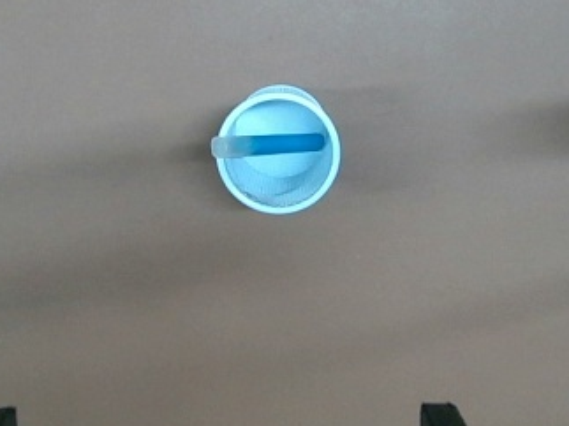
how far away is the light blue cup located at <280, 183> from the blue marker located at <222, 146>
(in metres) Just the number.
0.069
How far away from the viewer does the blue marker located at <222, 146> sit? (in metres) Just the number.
0.507
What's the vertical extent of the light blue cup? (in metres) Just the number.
0.095
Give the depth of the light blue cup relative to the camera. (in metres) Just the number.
0.552
